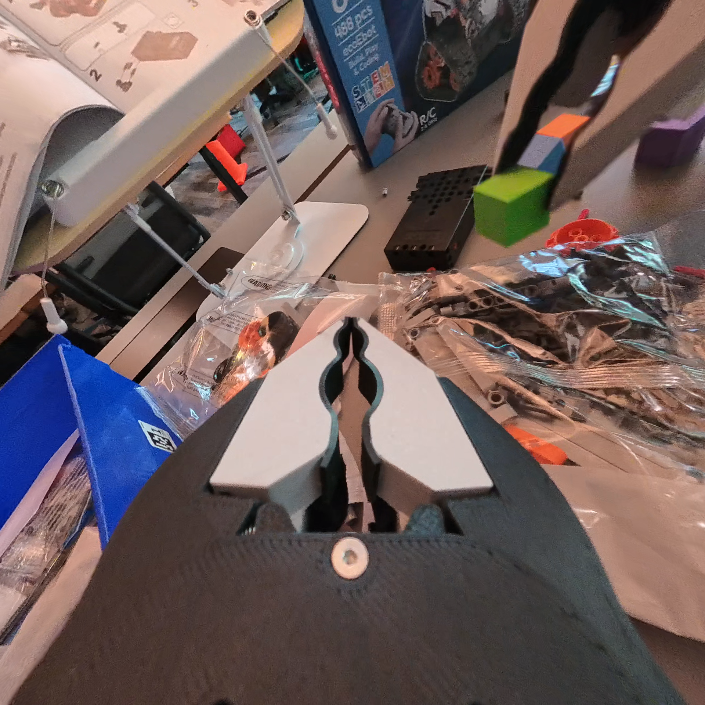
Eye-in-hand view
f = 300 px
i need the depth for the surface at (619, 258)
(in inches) 6.7 in.
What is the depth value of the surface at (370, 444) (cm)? 7.3 cm.
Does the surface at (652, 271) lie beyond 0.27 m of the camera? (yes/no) No.
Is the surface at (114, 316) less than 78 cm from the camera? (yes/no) No.
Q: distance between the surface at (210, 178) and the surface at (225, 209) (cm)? 124.1 cm.
